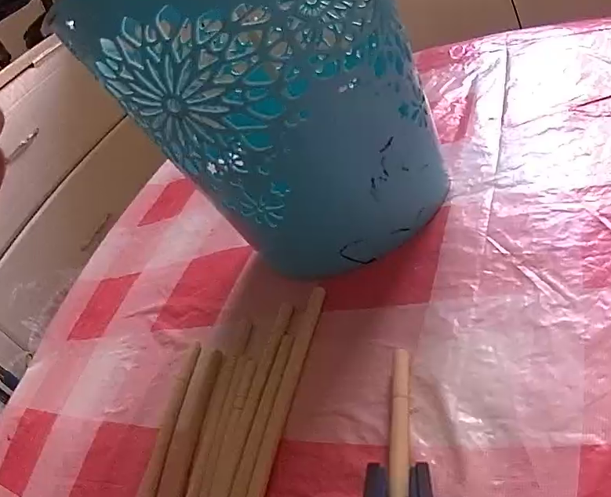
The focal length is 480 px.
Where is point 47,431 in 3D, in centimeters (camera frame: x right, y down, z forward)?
(-16.2, 9.8, 24.9)

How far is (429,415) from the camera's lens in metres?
0.131

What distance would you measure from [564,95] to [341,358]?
18.9 cm

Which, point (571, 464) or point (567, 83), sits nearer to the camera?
point (571, 464)

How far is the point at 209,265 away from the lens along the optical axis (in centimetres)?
27.7

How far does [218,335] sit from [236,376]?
37mm

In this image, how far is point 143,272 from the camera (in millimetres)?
323

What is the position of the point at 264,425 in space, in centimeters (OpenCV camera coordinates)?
(-1.6, 6.1, 16.2)

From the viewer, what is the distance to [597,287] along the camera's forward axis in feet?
0.435

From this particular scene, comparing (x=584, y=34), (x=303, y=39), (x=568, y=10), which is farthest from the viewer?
(x=568, y=10)

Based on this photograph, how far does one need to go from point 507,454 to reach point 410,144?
123mm

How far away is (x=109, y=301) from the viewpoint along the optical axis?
0.321 m

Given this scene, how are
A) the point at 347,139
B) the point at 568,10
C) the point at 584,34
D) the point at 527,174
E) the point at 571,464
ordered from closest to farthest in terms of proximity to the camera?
the point at 571,464 < the point at 347,139 < the point at 527,174 < the point at 584,34 < the point at 568,10

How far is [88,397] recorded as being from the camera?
0.248 meters

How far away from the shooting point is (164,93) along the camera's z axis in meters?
0.155

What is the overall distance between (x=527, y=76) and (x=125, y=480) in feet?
1.011

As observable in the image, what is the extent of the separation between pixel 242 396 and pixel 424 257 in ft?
0.292

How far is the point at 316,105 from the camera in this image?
16.0 centimetres

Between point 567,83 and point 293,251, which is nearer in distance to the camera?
point 293,251

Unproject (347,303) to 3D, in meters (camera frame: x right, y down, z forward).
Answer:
(0.017, 0.022, 0.190)

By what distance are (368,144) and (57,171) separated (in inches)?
50.09

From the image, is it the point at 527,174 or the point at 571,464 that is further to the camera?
the point at 527,174

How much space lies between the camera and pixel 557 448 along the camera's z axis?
10.2 centimetres
